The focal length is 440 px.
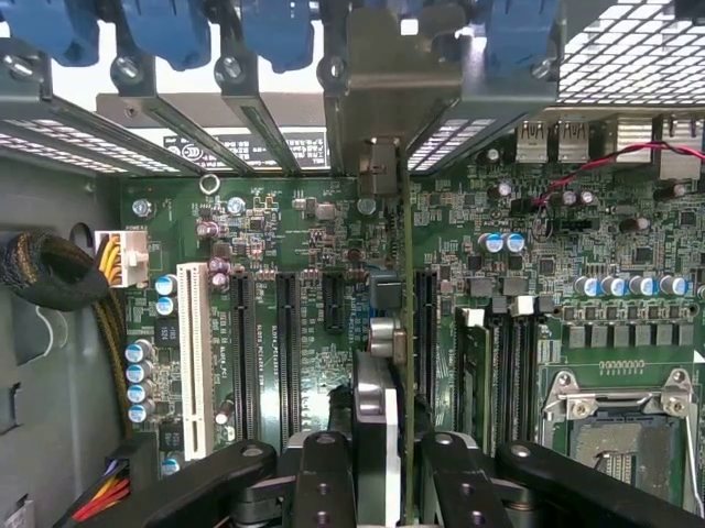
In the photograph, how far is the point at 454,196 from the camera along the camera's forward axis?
0.20 m

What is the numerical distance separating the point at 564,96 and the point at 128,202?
180 millimetres

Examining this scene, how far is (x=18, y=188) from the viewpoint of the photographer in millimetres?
141

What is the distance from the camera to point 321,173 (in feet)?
0.62

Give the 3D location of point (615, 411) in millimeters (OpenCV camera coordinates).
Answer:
(125, 68, 203)

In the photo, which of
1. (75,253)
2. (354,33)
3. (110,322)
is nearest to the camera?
(354,33)

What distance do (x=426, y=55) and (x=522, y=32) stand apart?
0.02m

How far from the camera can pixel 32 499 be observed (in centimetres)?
14.7

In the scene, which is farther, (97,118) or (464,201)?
(464,201)

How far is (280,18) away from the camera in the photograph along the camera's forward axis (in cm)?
7.3

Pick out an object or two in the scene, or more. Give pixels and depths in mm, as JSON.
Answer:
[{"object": "motherboard", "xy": [274, 242], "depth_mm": 195}]

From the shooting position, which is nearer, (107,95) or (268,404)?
(107,95)

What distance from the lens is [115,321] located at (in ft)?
0.62

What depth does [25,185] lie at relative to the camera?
14.4 cm

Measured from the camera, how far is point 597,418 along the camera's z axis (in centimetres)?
20.3

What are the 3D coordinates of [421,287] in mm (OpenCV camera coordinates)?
(31, 8, 193)

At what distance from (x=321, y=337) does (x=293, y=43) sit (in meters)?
0.14
